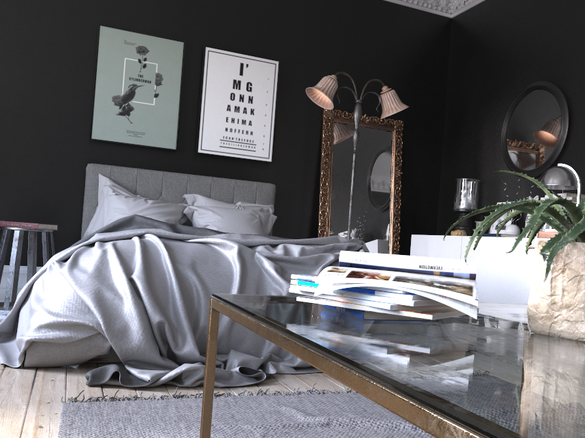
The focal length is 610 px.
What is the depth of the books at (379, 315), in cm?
139.0
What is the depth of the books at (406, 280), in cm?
131.3
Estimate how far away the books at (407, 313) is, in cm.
133.2
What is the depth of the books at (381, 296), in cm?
135.4
